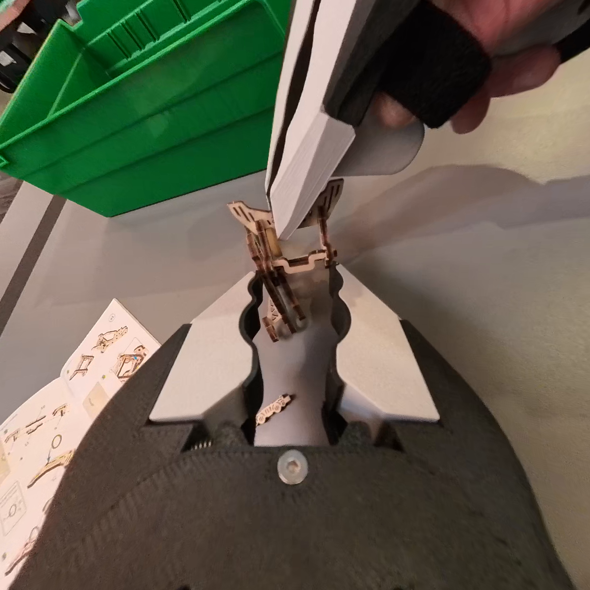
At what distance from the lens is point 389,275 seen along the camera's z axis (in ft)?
0.506

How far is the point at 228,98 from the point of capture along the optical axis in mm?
161

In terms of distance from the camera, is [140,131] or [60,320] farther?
[60,320]

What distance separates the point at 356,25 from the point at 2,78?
3432 millimetres

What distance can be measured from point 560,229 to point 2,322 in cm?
54.6

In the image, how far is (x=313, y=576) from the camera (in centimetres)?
3.7

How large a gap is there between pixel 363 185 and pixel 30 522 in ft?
1.095

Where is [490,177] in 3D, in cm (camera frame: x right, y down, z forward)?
(11.9, -7.1, 15.1)

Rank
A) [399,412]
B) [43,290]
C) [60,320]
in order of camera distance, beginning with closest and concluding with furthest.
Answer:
1. [399,412]
2. [60,320]
3. [43,290]

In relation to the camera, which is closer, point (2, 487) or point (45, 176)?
point (2, 487)

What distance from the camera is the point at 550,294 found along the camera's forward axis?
0.400 ft

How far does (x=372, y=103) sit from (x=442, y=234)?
0.092m

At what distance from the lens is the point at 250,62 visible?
5.57 inches

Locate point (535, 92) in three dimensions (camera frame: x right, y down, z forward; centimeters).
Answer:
(15.2, -12.8, 15.7)

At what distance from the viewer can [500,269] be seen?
13.3cm

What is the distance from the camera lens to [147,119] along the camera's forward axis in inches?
6.88

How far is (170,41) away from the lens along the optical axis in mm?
285
